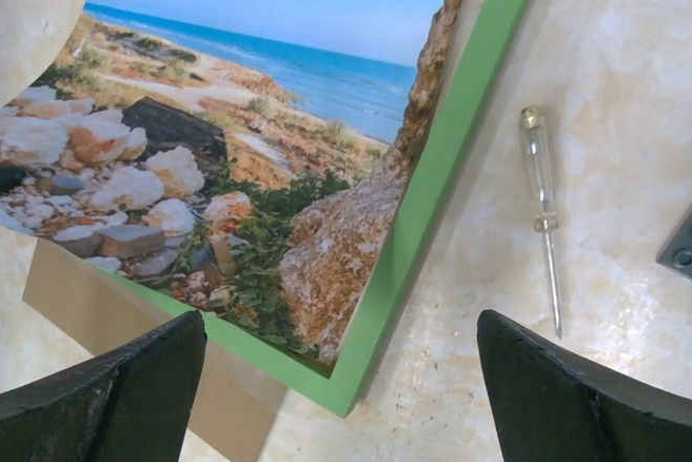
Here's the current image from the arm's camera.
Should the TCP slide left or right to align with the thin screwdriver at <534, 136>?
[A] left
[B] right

B

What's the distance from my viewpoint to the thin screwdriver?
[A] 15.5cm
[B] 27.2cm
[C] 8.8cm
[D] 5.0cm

B

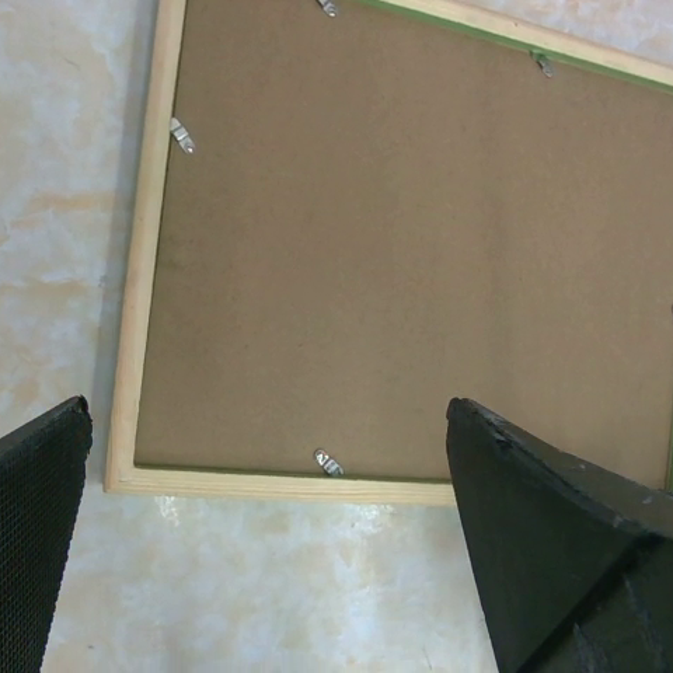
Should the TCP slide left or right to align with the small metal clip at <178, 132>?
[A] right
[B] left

B

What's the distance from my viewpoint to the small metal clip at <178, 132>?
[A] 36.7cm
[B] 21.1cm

A

